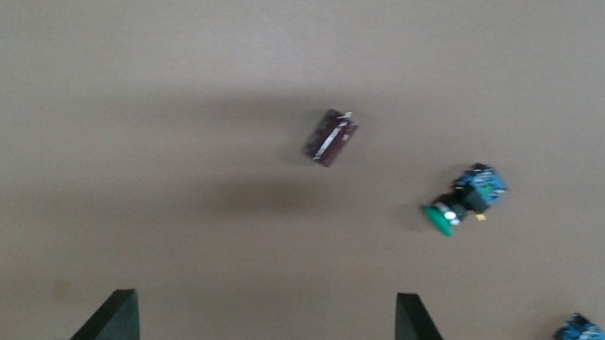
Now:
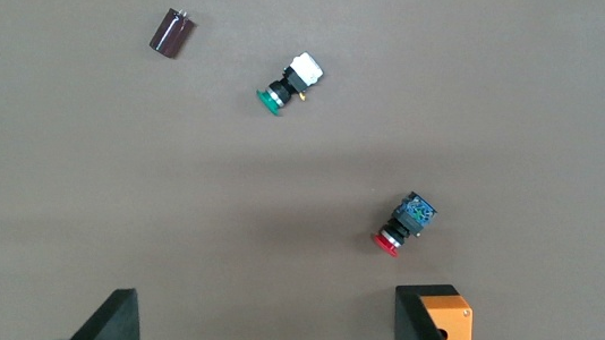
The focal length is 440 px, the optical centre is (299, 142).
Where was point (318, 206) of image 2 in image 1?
[475, 328]
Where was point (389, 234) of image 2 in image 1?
out of view
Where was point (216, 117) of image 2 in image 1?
[372, 231]
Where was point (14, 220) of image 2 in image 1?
out of view
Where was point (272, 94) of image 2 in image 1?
[448, 214]
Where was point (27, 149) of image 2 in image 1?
[142, 262]
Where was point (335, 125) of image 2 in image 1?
[503, 241]
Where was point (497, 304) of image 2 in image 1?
out of view
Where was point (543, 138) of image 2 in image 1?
out of view
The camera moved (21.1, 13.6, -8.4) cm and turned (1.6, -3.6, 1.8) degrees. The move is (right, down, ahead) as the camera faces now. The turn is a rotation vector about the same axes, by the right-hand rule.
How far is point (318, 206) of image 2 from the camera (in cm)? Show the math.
In image 1: (475, 328)
Lens distortion: small
With the camera's turn undone = (475, 328) rotated by (-1.6, 3.6, -1.8) degrees = (517, 342)
Shift in x = 517 - 318 = 199 px
Pixels from centre = 517 - 299 = 218 px
Depth = (focal length * move right - pixels from centre * move ahead) / shift = (440 * 21.1 - 218 * (-8.4)) / 199 = (9284 - (-1831.2)) / 199 = 11115.2 / 199 = 55.9 cm
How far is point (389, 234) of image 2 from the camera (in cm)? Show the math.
In image 1: out of view, so can't triangulate
Estimated depth ≈ 54.0 cm
